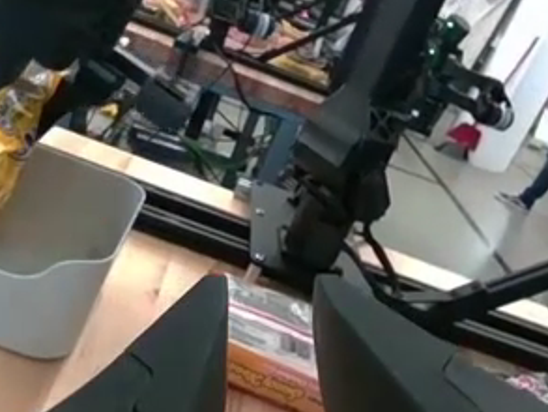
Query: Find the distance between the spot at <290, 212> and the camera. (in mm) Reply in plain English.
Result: 691 mm or so.
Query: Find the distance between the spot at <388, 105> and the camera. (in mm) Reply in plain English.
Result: 540 mm or so.
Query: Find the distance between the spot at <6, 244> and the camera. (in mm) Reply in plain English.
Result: 452 mm or so.
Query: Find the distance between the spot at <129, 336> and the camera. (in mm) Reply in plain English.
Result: 426 mm or so.
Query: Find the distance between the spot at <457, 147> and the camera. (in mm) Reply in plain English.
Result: 5560 mm or so.
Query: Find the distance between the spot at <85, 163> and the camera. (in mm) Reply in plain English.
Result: 450 mm or so.
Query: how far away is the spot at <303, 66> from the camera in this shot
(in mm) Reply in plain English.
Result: The camera is 1706 mm from the spot at <303, 66>.
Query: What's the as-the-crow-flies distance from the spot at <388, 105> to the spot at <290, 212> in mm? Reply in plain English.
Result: The distance is about 196 mm.
